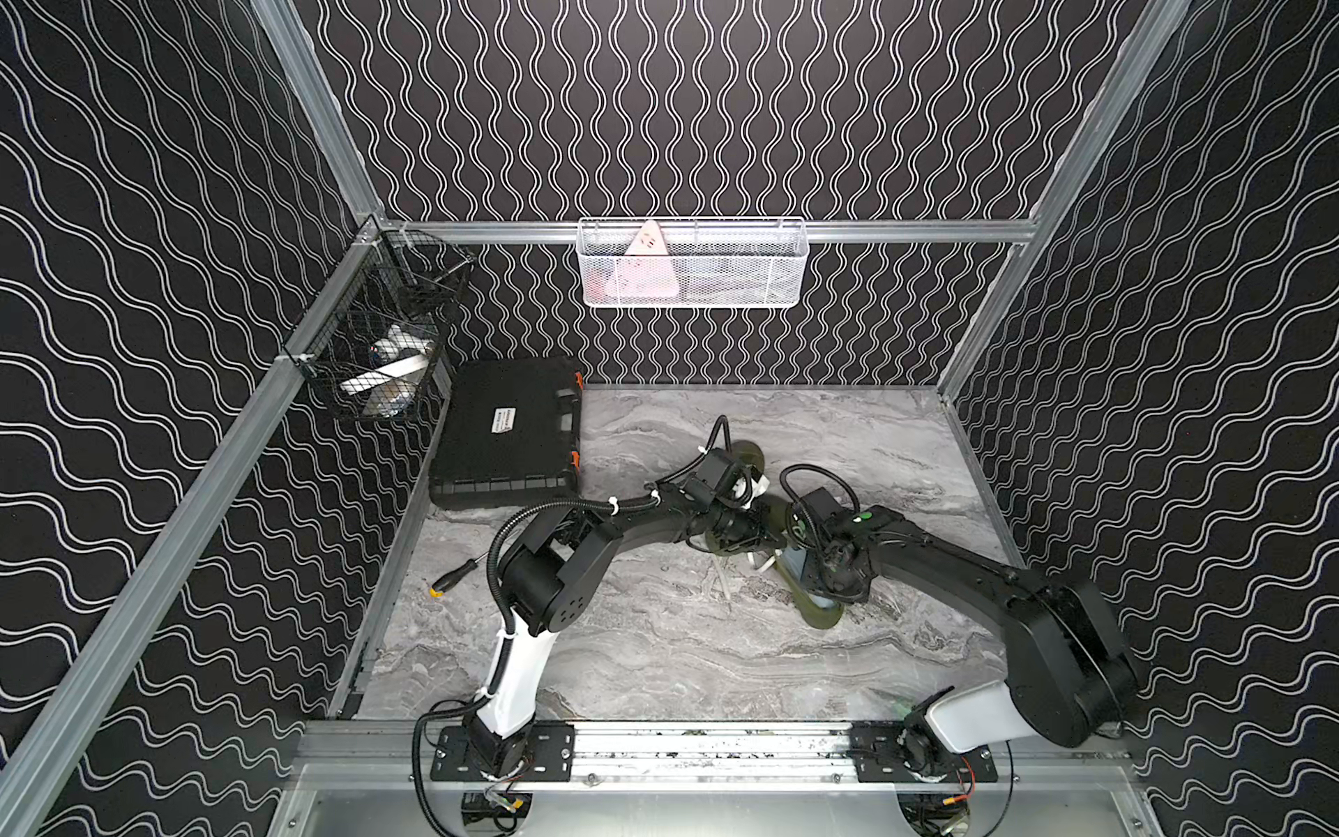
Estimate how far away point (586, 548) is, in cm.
54.1
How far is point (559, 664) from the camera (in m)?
0.84
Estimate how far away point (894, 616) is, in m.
0.89
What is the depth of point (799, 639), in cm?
86.9
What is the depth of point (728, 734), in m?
0.79
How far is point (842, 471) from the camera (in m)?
1.10
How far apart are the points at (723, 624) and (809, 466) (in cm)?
30.4
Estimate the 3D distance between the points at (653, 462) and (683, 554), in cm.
21.9
